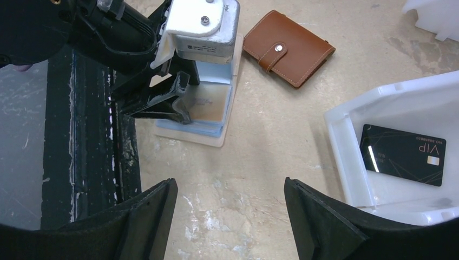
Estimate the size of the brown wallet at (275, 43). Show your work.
True size ≈ 10.5 cm
Edge pixels: (252, 28), (317, 69)
Size in pixels = √((317 − 252)² + (69 − 28)²) = 77 px
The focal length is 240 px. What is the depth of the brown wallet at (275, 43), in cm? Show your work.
Distance from the camera = focal length × true size / size in pixels = 240 × 10.5 / 77 = 32.7 cm
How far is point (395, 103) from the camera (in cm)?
24.3
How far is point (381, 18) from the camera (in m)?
0.32
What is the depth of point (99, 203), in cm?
31.5
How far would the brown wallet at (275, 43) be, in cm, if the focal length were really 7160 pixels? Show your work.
Distance from the camera = focal length × true size / size in pixels = 7160 × 10.5 / 77 = 976.4 cm
